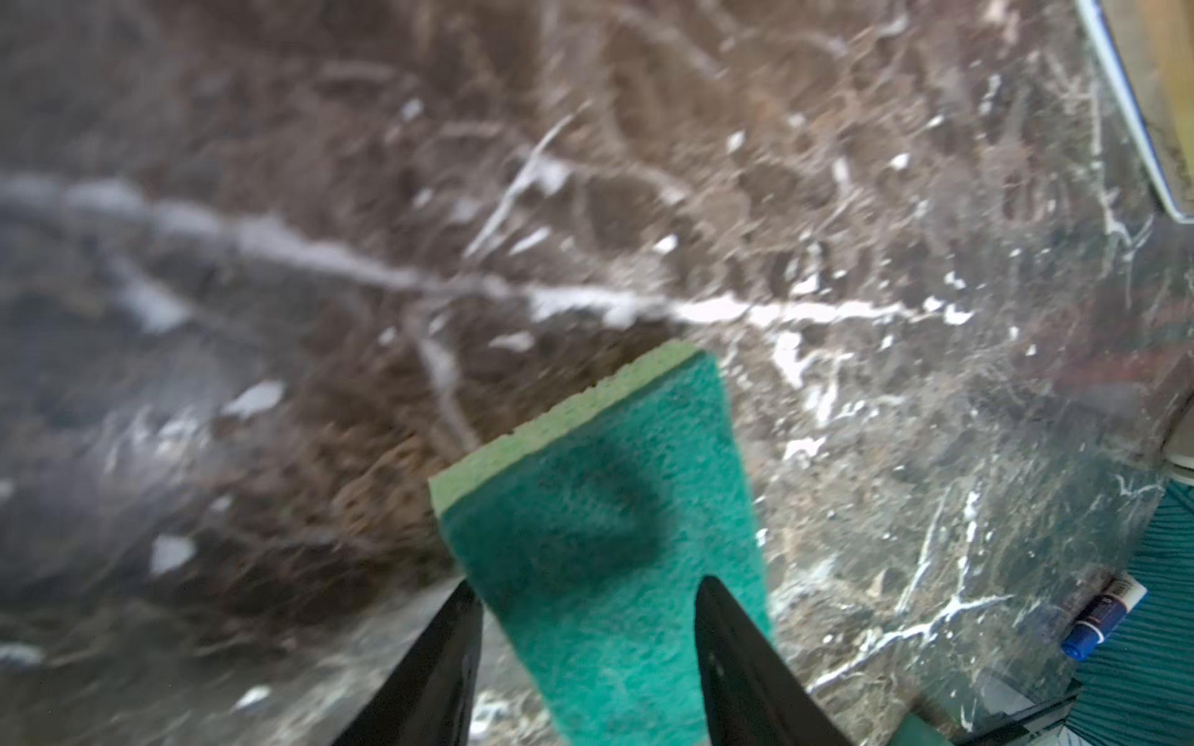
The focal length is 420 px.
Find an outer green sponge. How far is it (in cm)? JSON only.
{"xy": [599, 508], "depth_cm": 9.1}
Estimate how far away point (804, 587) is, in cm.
17.7
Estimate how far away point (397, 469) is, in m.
0.090
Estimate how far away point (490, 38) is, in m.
0.079
